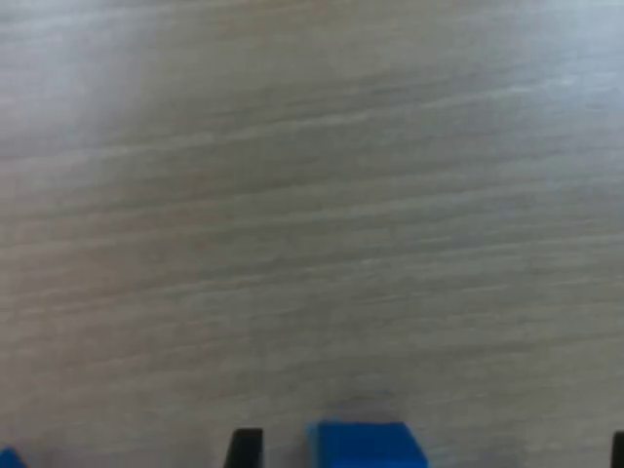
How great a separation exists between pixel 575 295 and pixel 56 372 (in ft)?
0.494

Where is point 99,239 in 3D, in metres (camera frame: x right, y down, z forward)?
(-0.059, 0.001, 0.168)

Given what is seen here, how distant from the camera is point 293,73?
168 mm

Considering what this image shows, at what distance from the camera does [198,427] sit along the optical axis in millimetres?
172

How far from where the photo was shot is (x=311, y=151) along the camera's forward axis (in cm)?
17.0

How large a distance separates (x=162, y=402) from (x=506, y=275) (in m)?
0.106

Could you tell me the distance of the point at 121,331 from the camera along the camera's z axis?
0.558 feet

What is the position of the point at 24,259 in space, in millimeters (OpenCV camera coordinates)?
(-80, 7, 168)

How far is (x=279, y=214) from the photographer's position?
0.170m

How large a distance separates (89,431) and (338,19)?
13.6 centimetres

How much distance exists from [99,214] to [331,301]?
0.070 metres

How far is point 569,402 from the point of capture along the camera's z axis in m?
0.177

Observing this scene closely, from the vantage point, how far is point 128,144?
167 millimetres

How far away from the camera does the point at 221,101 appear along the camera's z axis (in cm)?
16.8

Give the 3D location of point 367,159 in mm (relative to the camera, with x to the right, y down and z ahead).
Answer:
(16, -22, 171)

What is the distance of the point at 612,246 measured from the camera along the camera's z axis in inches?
6.88

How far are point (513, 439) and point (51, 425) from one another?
13.3cm

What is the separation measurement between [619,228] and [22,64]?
0.174m
